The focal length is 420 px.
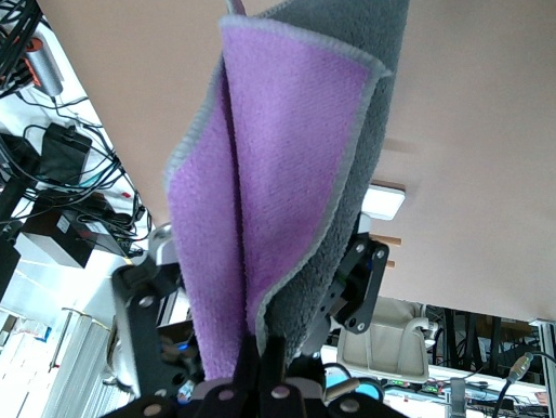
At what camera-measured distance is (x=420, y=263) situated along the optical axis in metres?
1.04

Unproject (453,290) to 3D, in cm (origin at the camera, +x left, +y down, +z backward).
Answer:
(-49.0, 22.8, -114.9)

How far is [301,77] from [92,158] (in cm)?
86.4

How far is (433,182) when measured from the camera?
0.73 m

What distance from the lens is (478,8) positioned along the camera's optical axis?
443 mm

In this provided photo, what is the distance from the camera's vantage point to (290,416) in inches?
4.03

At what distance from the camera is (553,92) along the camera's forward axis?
51.7cm

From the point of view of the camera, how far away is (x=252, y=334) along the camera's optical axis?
0.16 meters

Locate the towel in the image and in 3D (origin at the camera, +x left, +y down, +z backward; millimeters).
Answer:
(268, 180), at (3, -11, -156)

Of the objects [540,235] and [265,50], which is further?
[540,235]

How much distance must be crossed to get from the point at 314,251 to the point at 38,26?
656mm

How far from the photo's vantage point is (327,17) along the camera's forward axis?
0.16m

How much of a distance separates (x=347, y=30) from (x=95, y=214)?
41.62 inches

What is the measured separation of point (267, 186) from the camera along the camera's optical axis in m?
0.16

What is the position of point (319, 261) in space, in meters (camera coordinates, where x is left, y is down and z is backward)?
(-0.017, 0.021, -0.171)

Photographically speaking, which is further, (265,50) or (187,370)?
(187,370)

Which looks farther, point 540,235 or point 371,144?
point 540,235

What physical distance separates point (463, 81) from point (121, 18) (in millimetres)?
458
